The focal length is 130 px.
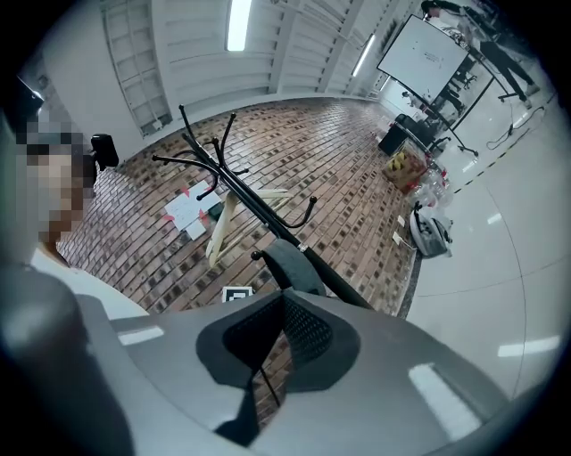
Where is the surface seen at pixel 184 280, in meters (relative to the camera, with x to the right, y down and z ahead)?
(-0.492, 0.262, 0.539)

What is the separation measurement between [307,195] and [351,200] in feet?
1.223

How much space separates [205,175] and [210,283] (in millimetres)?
670

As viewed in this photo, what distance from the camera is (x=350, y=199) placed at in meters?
0.957

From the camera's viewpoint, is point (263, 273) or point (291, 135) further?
point (291, 135)

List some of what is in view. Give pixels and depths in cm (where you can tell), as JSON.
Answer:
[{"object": "rack", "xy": [240, 191], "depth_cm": 40.8}, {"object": "backpack", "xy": [294, 268]}]

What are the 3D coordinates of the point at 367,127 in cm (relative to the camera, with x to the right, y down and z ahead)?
(139.3, -168.7, 177.5)

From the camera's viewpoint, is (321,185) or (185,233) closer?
(185,233)

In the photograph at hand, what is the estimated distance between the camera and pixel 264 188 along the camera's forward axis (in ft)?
2.714

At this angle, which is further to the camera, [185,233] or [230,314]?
[185,233]

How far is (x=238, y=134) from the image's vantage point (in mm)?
996

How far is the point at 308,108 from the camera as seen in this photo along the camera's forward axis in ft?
5.009

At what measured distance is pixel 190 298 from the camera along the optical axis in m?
0.515

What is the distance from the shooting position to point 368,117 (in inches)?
84.36

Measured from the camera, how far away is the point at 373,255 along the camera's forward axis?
0.821 metres

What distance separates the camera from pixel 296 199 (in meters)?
0.846

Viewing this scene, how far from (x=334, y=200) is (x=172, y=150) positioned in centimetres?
132.3

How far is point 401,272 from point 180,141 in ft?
6.868
